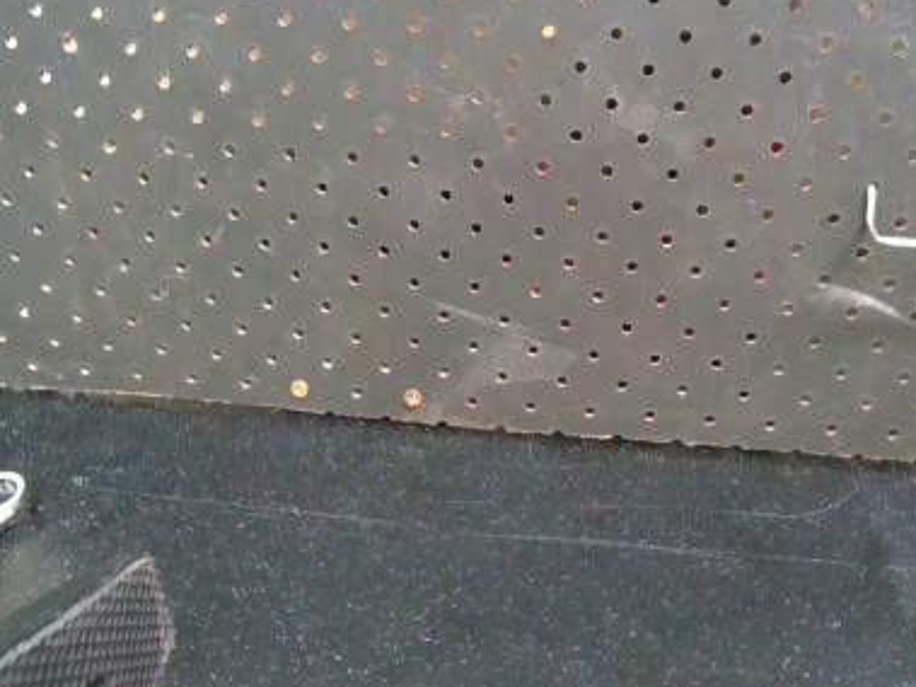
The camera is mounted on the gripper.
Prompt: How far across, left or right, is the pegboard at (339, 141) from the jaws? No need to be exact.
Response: 0.09 meters to the left

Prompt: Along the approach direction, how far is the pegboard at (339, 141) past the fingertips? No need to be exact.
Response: 0.24 meters

